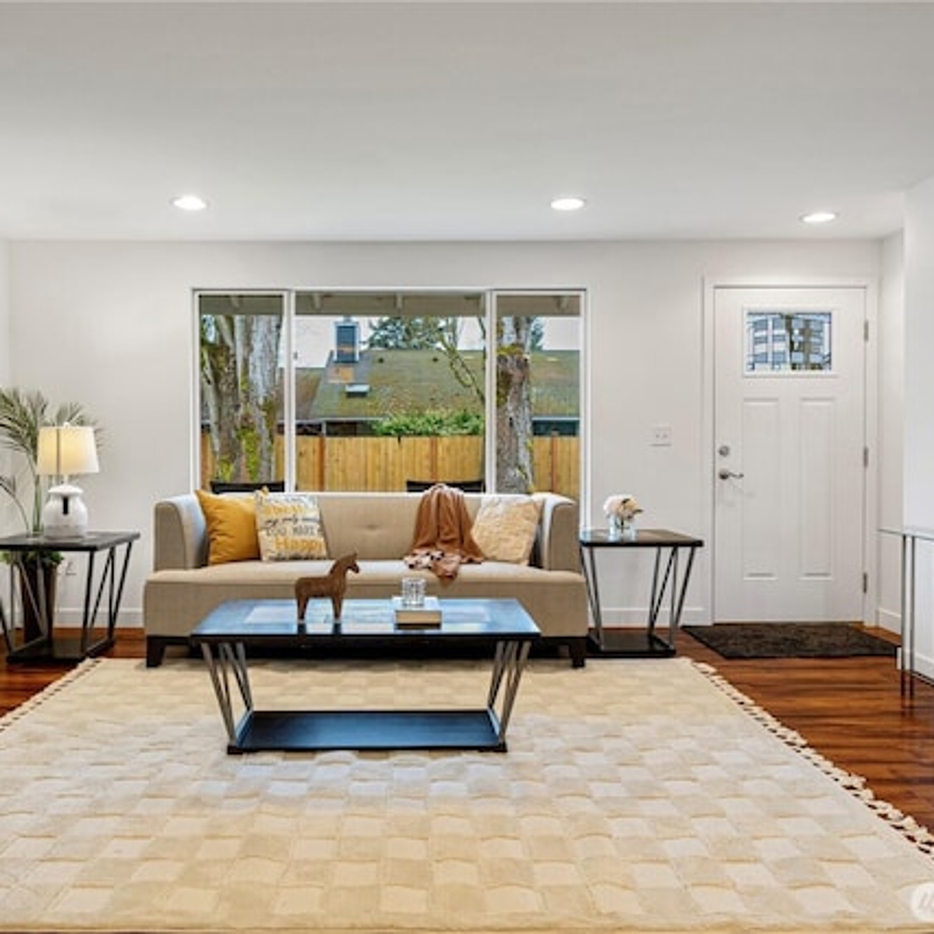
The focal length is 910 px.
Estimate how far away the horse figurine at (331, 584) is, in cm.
324.7
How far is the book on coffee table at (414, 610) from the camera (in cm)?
318.9
